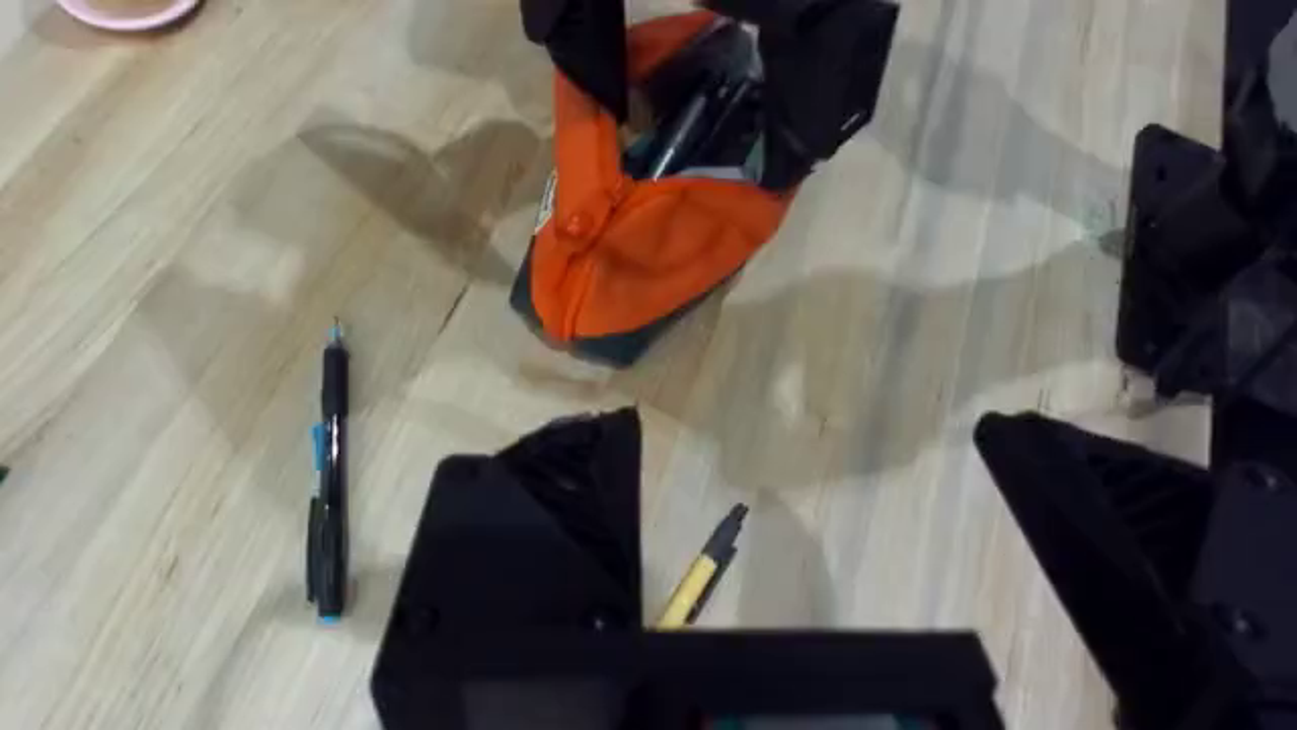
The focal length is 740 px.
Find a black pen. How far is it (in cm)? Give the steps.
Location: (327, 530)
Opposite edges: (327, 347), (327, 621)
Size in the image = 621 - 347 = 274 px
Actual size: about 12.9 cm
Depth = focal length * actual size / size in the image = 740 * 12.9 / 274 = 34.8 cm
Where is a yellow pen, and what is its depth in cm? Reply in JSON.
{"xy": [718, 554], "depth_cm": 36.7}
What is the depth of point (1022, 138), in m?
0.52
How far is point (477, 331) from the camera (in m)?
0.39
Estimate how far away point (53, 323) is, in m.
0.35
